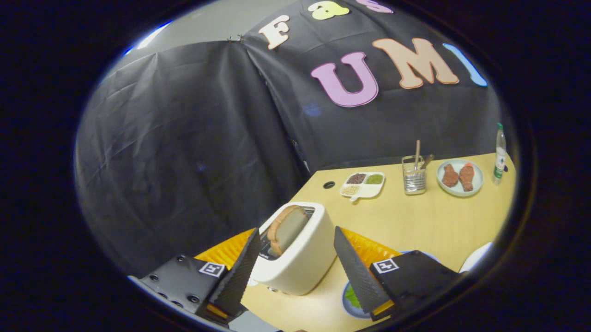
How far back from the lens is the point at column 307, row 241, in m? 0.225 m
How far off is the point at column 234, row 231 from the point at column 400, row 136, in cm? 98.3 cm
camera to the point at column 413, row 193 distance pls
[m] 0.393 m
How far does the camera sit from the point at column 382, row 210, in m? 0.413 m
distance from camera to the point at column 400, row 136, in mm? 620 mm
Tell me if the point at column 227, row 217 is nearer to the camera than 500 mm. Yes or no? No
